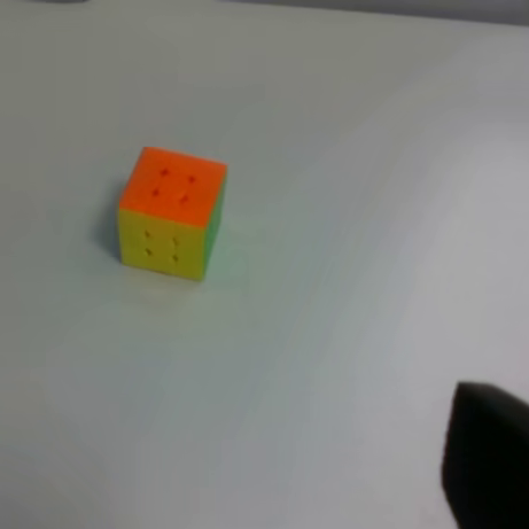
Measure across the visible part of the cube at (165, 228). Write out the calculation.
Real span ≈ 7.3 cm
Endpoints: (156, 271), (182, 153)
Apparent span = √((182 − 156)² + (271 − 153)²) = 121 px
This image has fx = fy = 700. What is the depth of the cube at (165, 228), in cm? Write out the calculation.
Distance = focal length × real span ÷ apparent span = 700 × 7.3 ÷ 121 = 42.2 cm
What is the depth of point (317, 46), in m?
0.554
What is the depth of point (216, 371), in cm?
39.8
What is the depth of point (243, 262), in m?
0.440
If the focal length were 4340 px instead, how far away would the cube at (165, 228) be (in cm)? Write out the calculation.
Distance = focal length × real span ÷ apparent span = 4340 × 7.3 ÷ 121 = 261.8 cm
